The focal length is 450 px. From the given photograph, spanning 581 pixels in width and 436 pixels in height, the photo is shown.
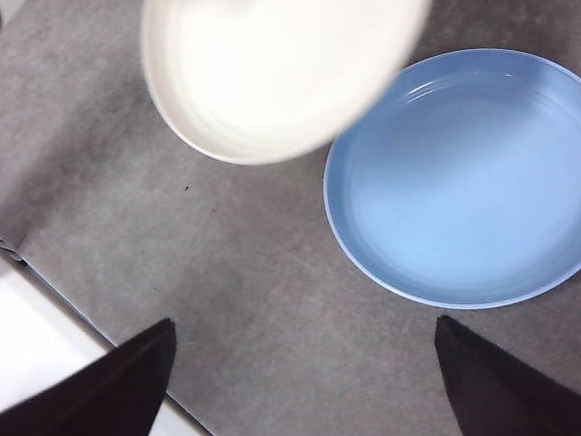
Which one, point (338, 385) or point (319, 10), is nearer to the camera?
point (319, 10)

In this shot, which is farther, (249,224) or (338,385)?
(249,224)

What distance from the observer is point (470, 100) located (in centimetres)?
35.3

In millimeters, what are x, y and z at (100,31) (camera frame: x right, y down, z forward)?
(-243, -239, 591)

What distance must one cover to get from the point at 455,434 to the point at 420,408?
0.03 meters

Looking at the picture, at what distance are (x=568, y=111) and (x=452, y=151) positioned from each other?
0.271 feet

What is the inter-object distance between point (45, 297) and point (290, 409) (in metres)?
0.28

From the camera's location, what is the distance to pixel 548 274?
0.28 m

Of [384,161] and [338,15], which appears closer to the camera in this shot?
[338,15]

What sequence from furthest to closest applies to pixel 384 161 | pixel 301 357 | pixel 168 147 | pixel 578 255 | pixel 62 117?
1. pixel 62 117
2. pixel 168 147
3. pixel 384 161
4. pixel 301 357
5. pixel 578 255

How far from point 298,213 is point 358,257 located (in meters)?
0.08

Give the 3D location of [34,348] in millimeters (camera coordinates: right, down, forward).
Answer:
(-239, 123, 430)

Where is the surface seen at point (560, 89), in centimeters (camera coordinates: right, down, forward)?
(19.3, -9.2, 31.9)

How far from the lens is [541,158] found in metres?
0.31

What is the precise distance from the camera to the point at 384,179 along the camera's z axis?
35.3 centimetres

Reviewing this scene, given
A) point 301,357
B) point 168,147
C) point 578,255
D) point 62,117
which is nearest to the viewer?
point 578,255

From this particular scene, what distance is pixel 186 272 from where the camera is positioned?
1.314 ft

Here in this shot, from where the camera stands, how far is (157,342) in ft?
0.36

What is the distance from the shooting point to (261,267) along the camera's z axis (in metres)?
0.37

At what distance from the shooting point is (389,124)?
1.203 feet

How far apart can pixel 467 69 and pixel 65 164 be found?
0.43 meters

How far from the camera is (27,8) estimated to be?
2.251 feet

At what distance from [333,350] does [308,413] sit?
0.151ft
